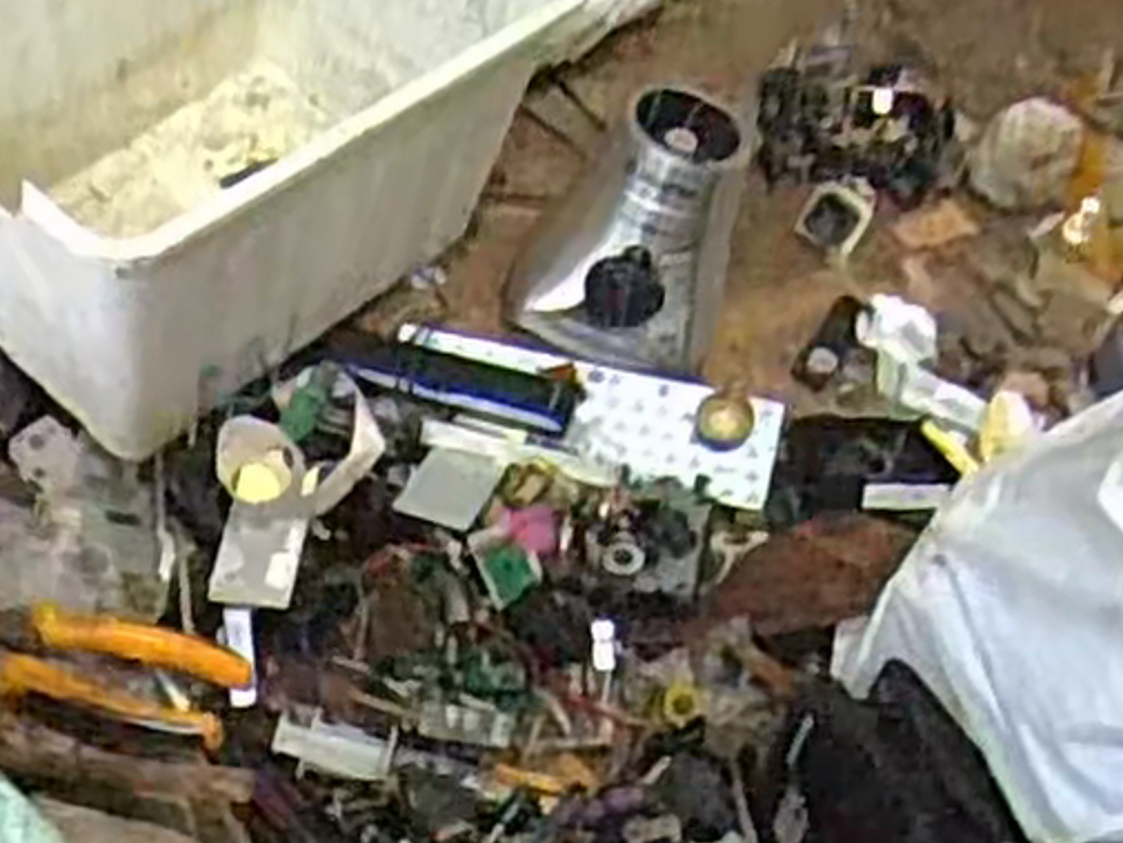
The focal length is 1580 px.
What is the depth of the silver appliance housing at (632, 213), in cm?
120.9
